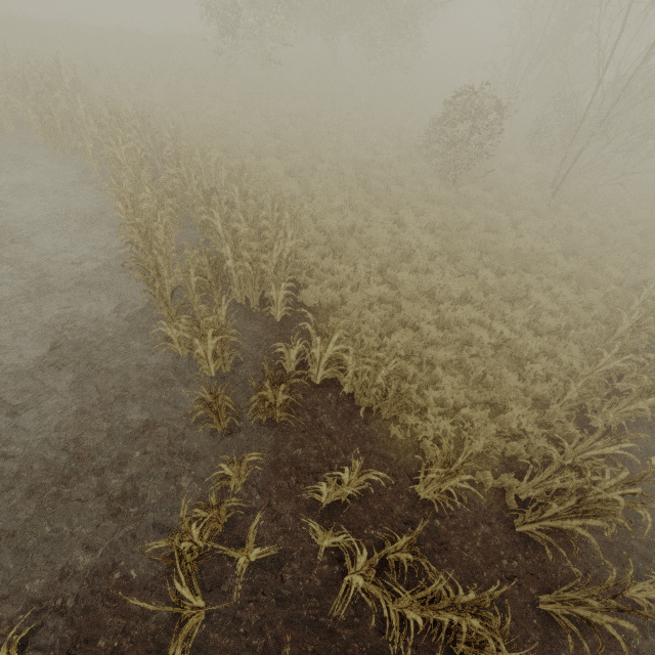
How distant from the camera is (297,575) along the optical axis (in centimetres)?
464

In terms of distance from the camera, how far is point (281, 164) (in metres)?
11.7

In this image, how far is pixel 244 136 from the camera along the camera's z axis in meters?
12.2

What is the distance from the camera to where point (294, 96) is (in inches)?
648

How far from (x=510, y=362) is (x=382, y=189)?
7400 mm

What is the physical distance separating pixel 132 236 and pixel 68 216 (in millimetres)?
3730

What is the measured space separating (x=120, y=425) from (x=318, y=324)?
12.7ft

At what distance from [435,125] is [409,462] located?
1323cm

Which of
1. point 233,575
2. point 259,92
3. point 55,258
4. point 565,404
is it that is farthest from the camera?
point 259,92

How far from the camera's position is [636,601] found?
15.7ft

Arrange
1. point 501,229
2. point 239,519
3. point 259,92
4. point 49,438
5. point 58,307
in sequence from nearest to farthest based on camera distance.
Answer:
point 239,519
point 49,438
point 58,307
point 501,229
point 259,92

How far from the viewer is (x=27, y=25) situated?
18.8 metres

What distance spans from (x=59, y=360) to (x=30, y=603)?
3833 mm

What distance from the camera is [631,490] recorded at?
4.42 m

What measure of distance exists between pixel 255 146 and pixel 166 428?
34.9 feet

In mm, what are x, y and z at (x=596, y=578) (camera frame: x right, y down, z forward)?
(4182, 3911, 5098)

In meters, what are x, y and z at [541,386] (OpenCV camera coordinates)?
(4.60, 1.26, 7.03)

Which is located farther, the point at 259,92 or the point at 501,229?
the point at 259,92

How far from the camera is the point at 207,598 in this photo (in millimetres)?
4363

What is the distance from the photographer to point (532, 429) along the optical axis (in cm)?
640

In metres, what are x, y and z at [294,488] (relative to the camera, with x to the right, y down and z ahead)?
(-0.54, 2.63, 5.35)

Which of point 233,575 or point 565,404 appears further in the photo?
point 565,404

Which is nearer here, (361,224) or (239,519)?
(239,519)
